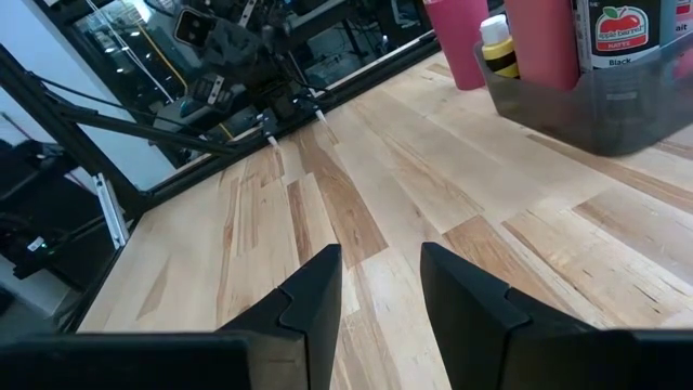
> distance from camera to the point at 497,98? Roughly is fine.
405 mm
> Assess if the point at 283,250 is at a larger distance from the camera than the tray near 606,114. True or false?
True
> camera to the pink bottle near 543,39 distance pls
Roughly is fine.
301 mm
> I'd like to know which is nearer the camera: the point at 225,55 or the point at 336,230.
The point at 336,230
